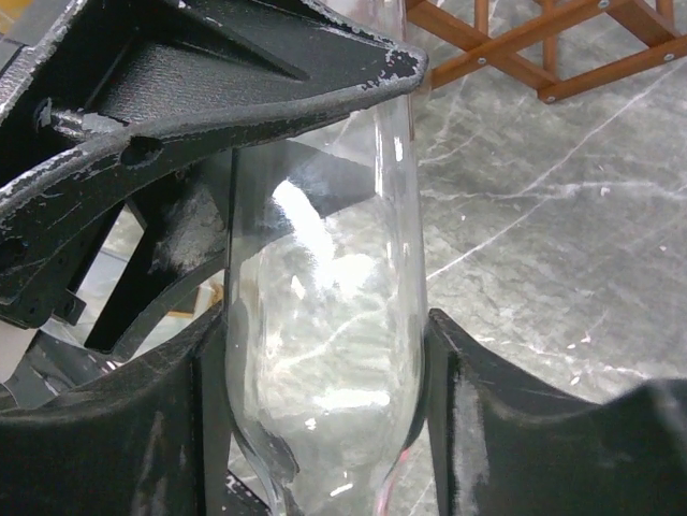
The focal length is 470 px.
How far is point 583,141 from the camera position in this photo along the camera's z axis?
0.47 m

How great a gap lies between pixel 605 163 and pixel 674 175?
6.5 centimetres

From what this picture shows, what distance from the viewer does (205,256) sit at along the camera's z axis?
0.17 meters

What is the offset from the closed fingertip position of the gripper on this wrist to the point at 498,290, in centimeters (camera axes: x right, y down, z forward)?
(15.6, 1.4, 30.8)

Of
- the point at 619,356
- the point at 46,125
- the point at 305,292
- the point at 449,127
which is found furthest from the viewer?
the point at 449,127

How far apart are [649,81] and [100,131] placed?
0.54 meters

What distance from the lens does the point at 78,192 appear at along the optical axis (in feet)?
0.32

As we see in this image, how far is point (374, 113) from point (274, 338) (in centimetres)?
6.8

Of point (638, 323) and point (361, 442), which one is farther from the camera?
point (638, 323)

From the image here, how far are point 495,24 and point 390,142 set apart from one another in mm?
458

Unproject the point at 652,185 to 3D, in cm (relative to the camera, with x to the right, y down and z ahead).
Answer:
(30.5, -7.2, 44.9)

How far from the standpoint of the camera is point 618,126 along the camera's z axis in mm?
463

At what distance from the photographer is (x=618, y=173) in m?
0.46

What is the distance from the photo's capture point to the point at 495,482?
0.214 ft

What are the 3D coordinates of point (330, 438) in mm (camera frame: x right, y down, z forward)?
(-3, 43, 112)

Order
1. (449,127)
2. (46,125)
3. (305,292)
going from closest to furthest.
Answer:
(46,125)
(305,292)
(449,127)

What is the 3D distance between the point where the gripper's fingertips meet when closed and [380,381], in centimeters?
3.9

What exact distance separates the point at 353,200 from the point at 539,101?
17.14 inches

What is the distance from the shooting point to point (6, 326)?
136 mm

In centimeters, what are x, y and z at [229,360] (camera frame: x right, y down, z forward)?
(-2.9, 2.6, 11.7)

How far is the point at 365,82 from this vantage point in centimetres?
12.1

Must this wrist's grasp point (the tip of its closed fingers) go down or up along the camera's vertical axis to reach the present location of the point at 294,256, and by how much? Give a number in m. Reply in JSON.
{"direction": "up", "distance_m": 0.018}

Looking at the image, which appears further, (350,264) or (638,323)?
(638,323)

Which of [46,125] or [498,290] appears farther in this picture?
[498,290]

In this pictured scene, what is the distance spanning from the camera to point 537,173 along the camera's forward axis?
469 millimetres

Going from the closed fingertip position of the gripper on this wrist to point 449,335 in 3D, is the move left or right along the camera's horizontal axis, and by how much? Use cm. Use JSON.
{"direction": "right", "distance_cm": 2.7}
